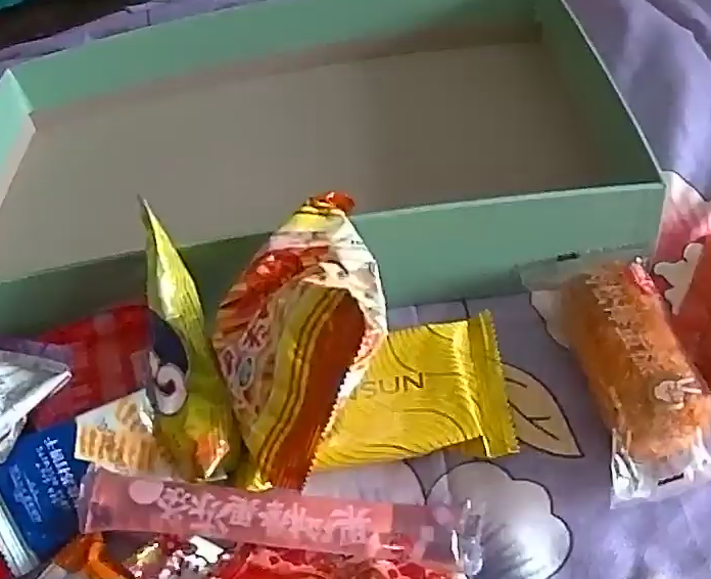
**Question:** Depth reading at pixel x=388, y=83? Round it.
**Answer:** About 49 centimetres.

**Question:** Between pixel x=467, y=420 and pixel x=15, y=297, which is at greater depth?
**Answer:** Pixel x=15, y=297.

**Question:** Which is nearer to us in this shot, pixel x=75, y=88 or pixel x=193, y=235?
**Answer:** Pixel x=193, y=235.

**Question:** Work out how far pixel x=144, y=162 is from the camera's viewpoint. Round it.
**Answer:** About 47 centimetres.

